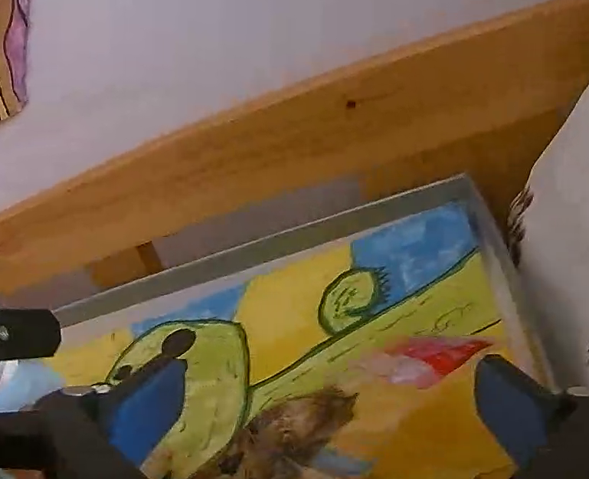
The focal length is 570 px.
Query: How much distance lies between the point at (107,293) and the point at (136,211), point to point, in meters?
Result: 0.06 meters.
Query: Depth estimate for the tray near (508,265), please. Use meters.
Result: 0.22 meters.
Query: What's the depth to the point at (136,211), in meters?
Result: 0.34 meters.
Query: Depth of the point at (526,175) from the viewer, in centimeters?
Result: 29 centimeters.
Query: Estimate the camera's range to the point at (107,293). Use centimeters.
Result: 37 centimeters.
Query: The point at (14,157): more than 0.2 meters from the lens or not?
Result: Yes.
